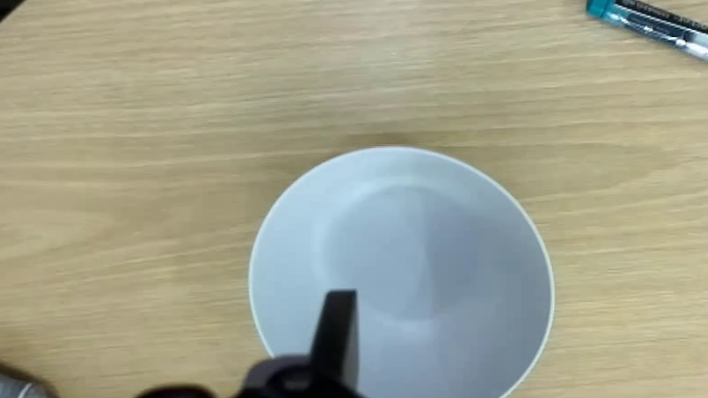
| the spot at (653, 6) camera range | 36.6 cm. |
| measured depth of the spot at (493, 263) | 39.3 cm. |
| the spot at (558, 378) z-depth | 43.7 cm. |
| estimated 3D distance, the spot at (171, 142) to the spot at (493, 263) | 21.5 cm. |
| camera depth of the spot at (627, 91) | 38.0 cm. |
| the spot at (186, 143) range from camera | 43.2 cm. |
